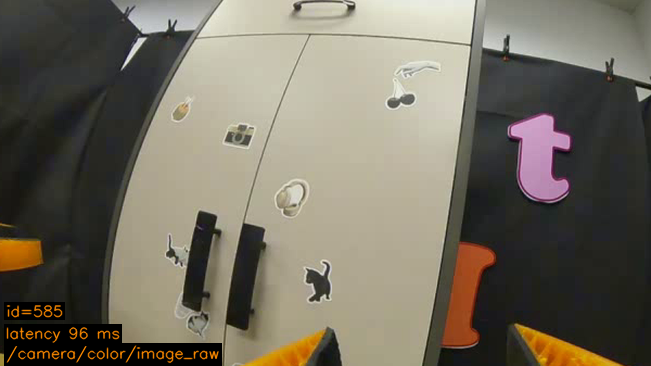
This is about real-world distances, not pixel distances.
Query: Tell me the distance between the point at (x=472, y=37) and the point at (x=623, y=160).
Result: 30.2 inches
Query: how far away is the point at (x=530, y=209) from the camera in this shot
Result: 33.1 inches
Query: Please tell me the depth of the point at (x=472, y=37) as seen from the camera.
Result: 17.7 inches
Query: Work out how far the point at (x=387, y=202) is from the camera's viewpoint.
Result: 16.0 inches
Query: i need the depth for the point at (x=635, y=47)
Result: 53.2 inches
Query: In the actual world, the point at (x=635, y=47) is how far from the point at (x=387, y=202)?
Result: 88.6 inches
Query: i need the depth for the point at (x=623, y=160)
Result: 30.1 inches
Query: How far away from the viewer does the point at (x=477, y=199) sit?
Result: 35.3 inches
